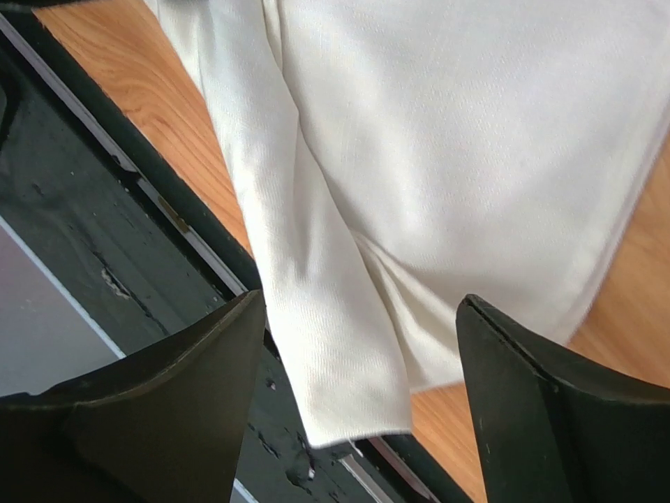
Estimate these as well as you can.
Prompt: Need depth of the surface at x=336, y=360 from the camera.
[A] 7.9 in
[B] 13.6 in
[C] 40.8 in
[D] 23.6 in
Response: A

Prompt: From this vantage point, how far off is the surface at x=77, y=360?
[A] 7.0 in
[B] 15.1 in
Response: B

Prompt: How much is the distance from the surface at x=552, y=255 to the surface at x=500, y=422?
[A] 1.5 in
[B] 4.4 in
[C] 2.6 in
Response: B

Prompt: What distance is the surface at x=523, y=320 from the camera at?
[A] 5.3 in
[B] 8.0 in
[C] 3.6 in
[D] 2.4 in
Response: B

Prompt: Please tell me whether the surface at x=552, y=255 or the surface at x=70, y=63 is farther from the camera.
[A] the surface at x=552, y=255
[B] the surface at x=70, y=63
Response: B

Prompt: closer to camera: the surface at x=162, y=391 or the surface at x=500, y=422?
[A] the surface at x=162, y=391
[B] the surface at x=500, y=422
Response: A

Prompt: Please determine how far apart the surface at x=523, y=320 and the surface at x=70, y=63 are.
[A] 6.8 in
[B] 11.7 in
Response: B

